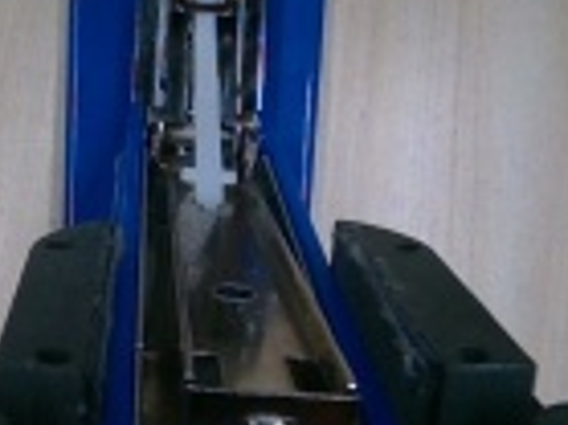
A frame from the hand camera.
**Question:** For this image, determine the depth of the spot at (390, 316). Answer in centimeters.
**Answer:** 8.4 centimeters

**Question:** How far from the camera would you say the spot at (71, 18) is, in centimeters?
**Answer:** 18.9 centimeters

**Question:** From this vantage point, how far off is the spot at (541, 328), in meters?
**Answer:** 0.191 meters

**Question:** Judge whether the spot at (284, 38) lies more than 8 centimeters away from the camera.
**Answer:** yes

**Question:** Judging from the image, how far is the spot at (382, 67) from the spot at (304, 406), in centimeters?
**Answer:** 14.0 centimeters

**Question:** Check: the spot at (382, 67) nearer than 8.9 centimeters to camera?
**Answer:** no

